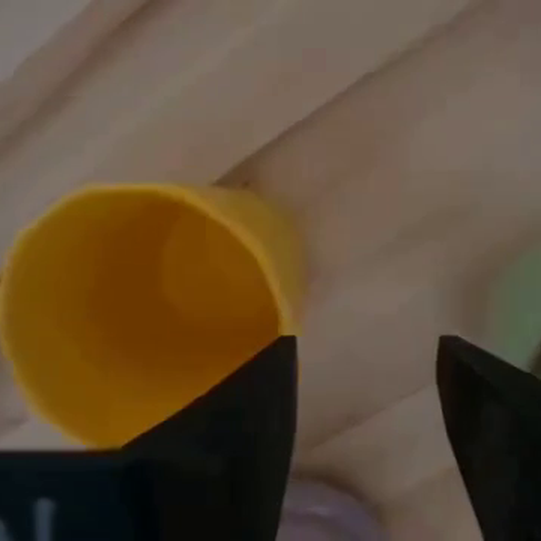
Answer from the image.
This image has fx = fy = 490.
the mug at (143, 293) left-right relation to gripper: left
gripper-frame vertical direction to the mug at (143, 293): down
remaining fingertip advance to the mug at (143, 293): 3.9 in
